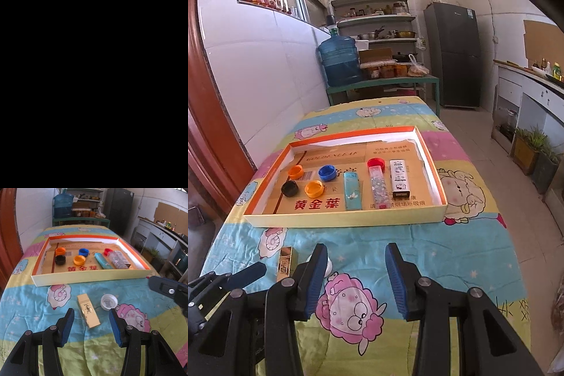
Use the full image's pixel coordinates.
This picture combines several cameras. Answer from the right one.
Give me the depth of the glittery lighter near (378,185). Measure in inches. The camera is 10.0 in from the glittery lighter near (378,185).
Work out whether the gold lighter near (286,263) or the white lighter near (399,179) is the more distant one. The white lighter is the farther one.
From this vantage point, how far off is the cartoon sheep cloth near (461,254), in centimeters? I'd say 18.3 cm.
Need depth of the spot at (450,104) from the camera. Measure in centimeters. The camera is 198.8 cm from the spot at (450,104).
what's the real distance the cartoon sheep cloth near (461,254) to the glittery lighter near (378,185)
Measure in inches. 5.7 in or so.
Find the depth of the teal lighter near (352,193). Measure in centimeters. Estimated at 25.7 cm.
